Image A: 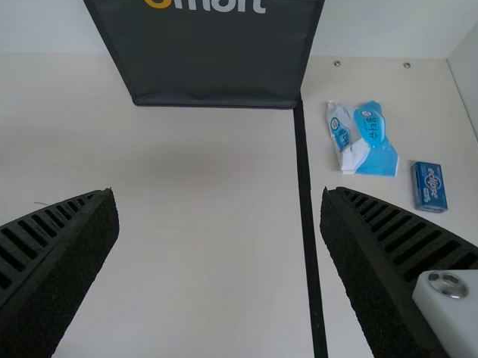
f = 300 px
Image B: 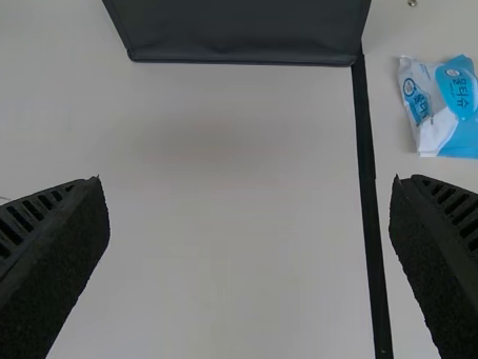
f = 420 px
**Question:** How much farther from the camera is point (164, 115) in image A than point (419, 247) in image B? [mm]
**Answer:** 432 mm

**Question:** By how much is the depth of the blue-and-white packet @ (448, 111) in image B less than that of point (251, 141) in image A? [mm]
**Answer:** 86 mm

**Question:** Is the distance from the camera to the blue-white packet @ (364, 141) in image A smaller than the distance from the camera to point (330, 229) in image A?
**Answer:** no

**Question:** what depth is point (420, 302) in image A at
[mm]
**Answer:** 62 mm

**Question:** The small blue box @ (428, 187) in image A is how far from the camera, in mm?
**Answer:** 453 mm

